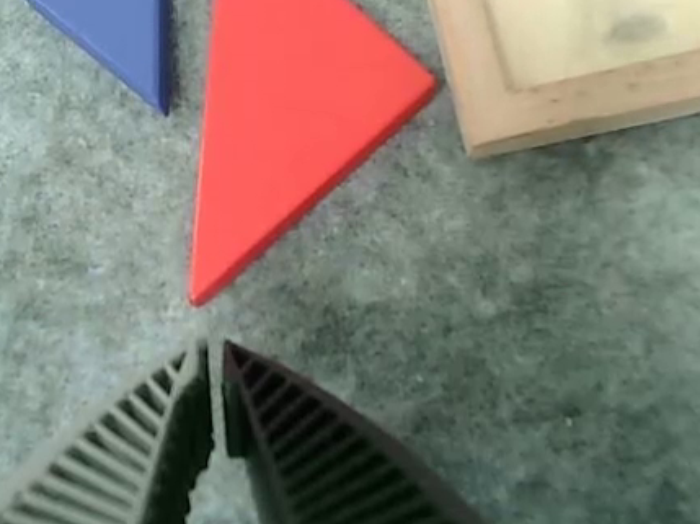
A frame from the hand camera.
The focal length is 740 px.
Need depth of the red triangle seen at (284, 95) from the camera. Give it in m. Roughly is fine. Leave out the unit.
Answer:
0.15
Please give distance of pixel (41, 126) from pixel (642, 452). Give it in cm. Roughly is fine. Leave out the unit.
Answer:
14
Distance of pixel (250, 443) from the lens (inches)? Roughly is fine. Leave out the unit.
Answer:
4
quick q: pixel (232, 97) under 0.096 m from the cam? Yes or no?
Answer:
No
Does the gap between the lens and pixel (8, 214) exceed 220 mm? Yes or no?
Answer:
No
